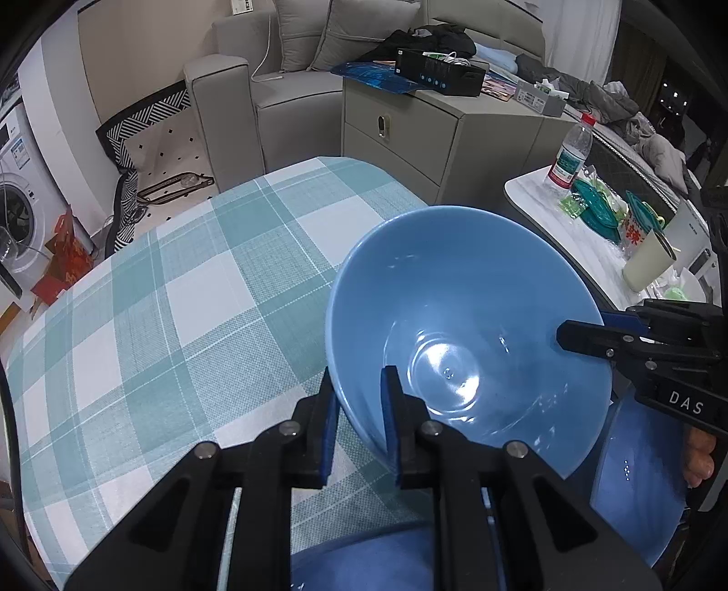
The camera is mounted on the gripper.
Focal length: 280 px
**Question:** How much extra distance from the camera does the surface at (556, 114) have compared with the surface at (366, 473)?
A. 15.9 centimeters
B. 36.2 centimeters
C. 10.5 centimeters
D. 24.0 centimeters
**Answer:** B.

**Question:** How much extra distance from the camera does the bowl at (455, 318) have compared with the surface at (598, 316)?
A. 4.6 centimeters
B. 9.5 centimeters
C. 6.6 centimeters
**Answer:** C.

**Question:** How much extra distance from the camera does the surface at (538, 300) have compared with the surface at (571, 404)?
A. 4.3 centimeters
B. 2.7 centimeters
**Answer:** A.

